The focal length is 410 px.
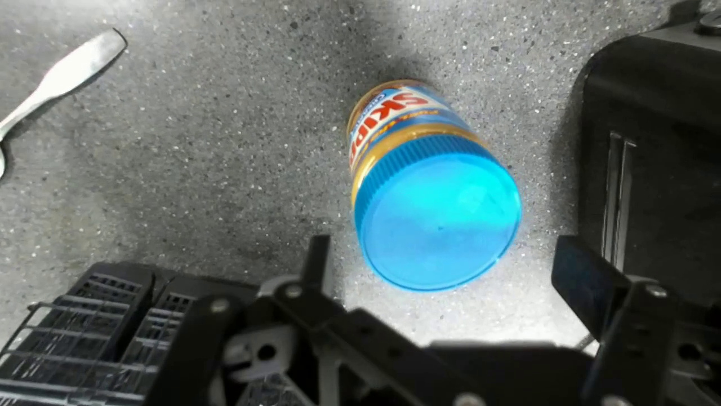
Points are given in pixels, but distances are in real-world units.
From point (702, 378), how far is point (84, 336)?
30.6 cm

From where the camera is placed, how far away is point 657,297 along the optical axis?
0.366ft

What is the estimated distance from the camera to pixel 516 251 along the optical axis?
346mm

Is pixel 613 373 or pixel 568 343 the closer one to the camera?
pixel 613 373

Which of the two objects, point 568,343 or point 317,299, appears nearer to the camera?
point 317,299

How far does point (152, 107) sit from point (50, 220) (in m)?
0.124

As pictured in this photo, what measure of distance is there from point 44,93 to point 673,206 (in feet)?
1.208

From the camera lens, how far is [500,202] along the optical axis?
0.171m

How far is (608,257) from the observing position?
0.974ft

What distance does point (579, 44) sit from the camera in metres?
0.273

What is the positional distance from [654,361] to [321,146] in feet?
0.781

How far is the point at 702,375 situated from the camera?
0.372 feet

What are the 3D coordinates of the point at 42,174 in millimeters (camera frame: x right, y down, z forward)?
(-224, -21, 288)

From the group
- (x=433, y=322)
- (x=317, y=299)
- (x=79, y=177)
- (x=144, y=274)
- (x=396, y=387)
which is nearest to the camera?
(x=396, y=387)

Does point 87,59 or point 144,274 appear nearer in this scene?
point 87,59

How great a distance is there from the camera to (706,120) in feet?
0.631

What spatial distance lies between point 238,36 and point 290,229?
0.141 metres

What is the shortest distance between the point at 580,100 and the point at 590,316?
20.6 cm

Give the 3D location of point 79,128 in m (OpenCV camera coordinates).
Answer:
(-0.189, -0.050, 0.275)

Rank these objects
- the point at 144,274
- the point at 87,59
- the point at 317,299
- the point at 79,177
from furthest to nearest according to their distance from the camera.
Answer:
the point at 144,274 → the point at 79,177 → the point at 87,59 → the point at 317,299

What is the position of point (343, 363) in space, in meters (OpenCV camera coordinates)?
(-0.004, 0.035, 0.090)

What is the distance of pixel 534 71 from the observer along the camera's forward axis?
278 mm

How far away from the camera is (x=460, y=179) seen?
16.4cm
